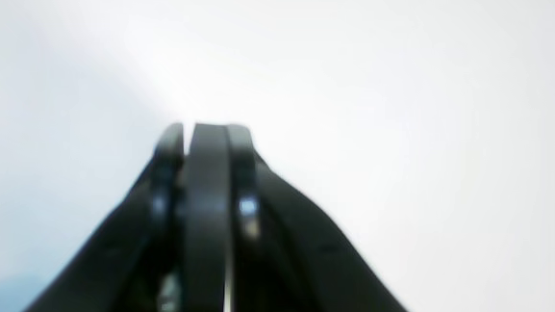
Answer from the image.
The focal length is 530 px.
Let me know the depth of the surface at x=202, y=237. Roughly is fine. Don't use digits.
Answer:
Nine centimetres
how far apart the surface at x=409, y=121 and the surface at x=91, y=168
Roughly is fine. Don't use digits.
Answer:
Thirteen centimetres
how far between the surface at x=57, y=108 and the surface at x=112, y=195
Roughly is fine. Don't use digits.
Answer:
Four centimetres
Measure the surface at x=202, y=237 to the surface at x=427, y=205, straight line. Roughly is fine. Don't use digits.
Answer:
Sixteen centimetres
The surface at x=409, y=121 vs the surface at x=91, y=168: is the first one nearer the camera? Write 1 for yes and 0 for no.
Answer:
0
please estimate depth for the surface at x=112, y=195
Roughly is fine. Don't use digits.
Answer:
Twenty centimetres
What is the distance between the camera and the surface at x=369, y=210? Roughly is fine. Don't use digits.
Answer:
Twenty-two centimetres
